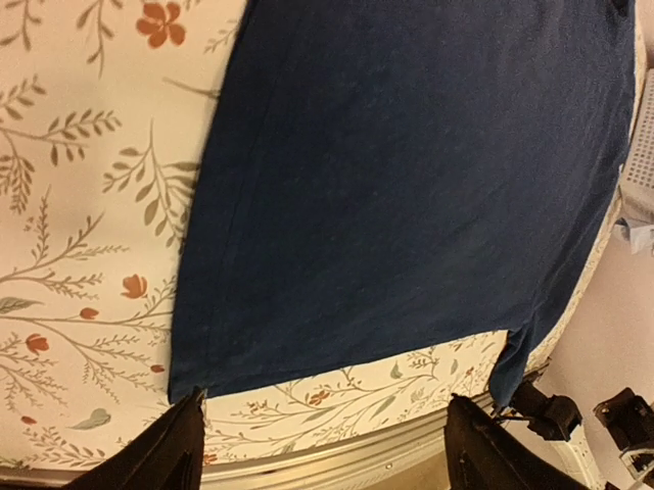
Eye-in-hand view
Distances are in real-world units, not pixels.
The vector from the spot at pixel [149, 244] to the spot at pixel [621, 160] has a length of 61.7 cm.
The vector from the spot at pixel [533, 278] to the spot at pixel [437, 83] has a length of 30.4 cm.
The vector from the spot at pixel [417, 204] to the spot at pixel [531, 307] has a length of 30.3 cm.
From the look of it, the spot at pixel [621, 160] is 40.0 cm from the camera.
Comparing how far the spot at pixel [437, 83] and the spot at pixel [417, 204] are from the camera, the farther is the spot at pixel [417, 204].
